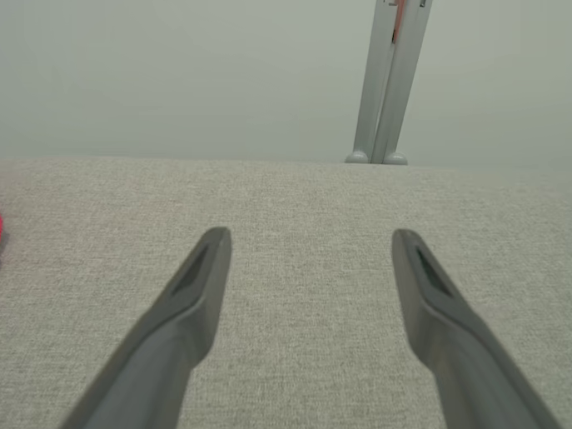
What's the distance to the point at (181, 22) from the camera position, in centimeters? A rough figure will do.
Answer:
56 cm
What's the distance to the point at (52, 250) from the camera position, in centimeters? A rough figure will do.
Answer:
25 cm
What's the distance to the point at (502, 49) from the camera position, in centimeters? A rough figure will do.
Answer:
59 cm
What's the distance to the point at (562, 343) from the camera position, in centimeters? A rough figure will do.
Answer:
20 cm
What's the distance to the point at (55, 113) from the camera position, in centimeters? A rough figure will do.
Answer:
63 cm
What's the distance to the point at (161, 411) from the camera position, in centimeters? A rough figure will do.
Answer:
7 cm
